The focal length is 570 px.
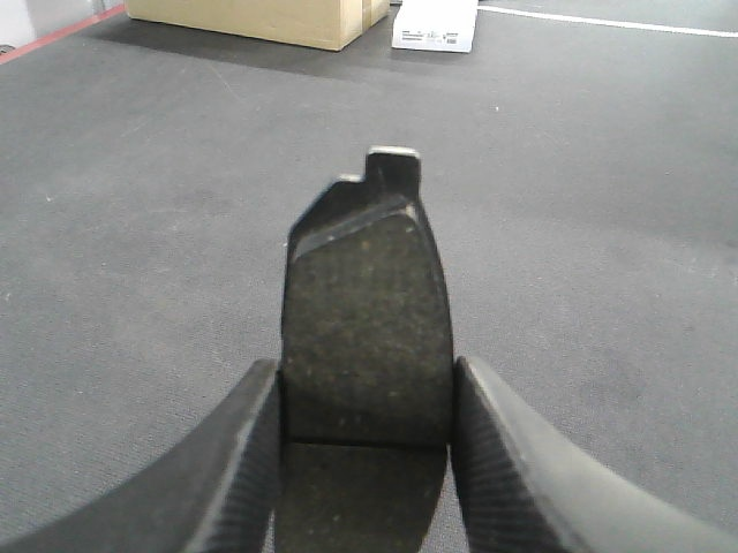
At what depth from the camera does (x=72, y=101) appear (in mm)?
827

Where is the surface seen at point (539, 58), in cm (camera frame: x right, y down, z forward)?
(29.5, -34.6, 99.2)

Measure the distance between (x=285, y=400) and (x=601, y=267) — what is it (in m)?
0.497

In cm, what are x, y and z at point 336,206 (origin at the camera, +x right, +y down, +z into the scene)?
(-0.6, -1.0, 11.2)

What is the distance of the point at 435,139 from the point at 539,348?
14.57 inches

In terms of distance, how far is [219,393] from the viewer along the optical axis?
0.428 meters

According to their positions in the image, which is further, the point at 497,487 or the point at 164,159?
the point at 164,159

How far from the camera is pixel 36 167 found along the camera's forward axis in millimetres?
681

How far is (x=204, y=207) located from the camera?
620mm

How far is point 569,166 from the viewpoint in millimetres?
702

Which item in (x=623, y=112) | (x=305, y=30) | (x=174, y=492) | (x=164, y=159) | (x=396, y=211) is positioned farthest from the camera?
(x=305, y=30)

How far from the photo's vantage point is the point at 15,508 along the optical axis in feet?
1.180

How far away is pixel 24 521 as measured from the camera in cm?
35.4

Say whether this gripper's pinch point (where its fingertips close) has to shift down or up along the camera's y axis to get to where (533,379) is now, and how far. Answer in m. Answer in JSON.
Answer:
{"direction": "down", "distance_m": 0.065}

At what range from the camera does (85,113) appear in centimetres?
79.7

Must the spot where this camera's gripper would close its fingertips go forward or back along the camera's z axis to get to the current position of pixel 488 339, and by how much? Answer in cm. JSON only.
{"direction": "forward", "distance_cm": 35.5}

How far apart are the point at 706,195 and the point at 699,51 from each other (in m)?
0.518

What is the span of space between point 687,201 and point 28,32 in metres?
1.112

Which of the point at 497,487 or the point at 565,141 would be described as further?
the point at 565,141

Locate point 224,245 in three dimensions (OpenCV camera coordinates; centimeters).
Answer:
(-14.4, -1.2, 56.7)

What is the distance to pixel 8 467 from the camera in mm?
381

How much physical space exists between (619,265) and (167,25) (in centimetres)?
94.4

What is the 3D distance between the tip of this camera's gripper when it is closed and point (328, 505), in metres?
0.025

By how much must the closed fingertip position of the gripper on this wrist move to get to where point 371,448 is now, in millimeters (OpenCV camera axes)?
(1, 11, 1)

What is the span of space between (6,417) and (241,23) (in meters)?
0.824

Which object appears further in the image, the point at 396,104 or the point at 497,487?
the point at 396,104

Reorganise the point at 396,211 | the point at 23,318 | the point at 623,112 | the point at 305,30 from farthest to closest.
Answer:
the point at 305,30
the point at 623,112
the point at 23,318
the point at 396,211
